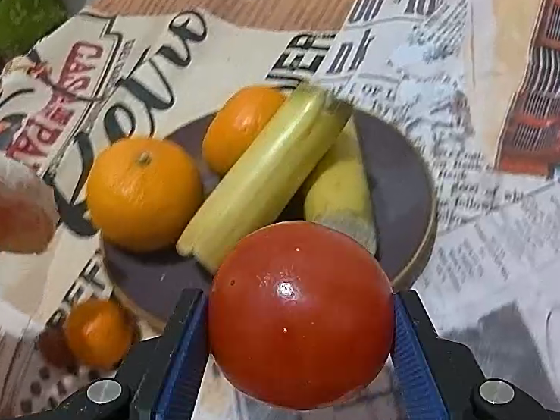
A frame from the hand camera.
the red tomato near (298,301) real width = 4.4 centimeters
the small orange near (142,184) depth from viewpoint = 23.6 centimeters
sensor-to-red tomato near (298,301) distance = 10.1 centimeters
